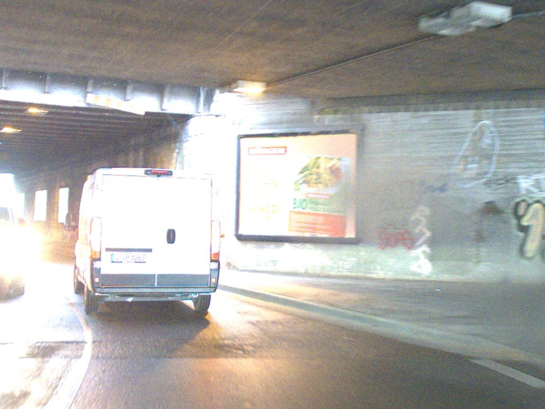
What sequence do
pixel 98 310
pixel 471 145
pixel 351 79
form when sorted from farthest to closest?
pixel 471 145, pixel 351 79, pixel 98 310

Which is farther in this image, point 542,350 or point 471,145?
point 471,145

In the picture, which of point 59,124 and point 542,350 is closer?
point 542,350

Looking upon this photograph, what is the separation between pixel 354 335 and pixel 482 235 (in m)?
8.38

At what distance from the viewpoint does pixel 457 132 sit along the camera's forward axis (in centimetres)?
1850

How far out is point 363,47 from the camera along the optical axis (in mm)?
13707

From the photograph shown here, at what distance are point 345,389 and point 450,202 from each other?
470 inches

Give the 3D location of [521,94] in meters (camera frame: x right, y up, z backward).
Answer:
(5.75, 2.42, -17.76)

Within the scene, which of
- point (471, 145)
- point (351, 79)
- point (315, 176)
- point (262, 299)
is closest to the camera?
point (262, 299)

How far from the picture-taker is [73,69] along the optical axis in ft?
54.9

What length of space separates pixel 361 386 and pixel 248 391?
1.09 metres

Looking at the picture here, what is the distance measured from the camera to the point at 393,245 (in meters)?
19.2

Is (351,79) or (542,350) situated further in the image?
(351,79)

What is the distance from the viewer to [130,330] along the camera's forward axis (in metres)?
11.2

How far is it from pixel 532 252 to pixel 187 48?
893cm

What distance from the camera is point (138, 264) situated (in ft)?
38.3

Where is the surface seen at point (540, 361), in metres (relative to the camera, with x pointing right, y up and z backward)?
(3.07, -1.72, -8.73)

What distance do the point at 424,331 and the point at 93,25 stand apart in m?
6.92

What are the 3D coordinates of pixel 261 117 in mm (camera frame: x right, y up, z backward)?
(-283, 2273, -21391)

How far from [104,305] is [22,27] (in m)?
4.52

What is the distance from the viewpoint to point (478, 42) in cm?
1283

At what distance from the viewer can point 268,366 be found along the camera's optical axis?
333 inches

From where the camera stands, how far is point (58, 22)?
12.5m
